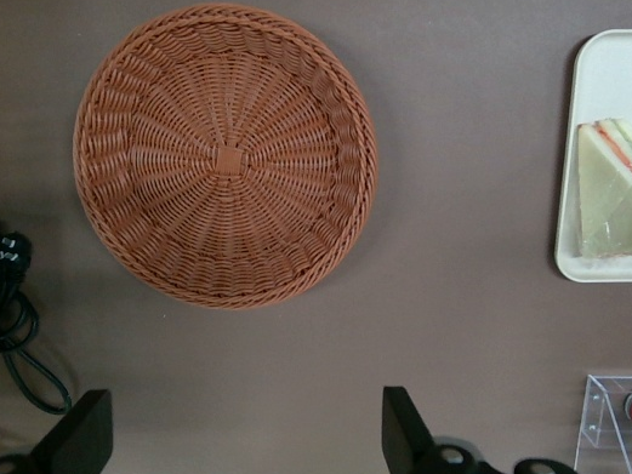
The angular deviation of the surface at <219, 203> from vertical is 86°.
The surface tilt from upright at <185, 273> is 34°.
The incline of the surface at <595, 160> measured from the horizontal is 9°.
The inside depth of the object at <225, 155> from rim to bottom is 1.7 inches.
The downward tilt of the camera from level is 74°.
